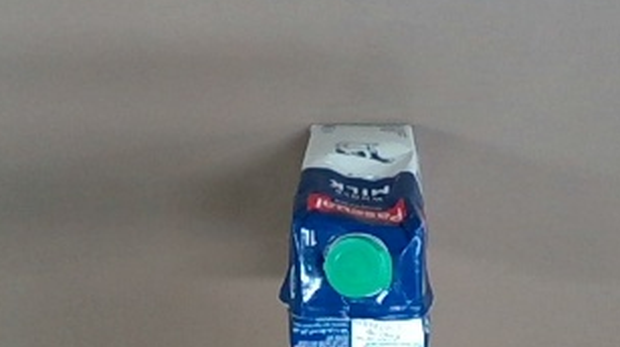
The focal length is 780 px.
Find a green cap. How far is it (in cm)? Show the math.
Pixel: (356, 265)
Endpoints: (324, 266), (392, 266)
Size in pixels = 392 − 324 = 68 px
Physical size ≈ 3.4 cm
Distance from the camera = focal length × physical size ÷ size in pixels = 780 × 3.4 ÷ 68 = 39.0 cm
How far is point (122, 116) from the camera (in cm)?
59.1
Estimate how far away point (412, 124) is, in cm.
58.2
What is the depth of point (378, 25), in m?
0.567
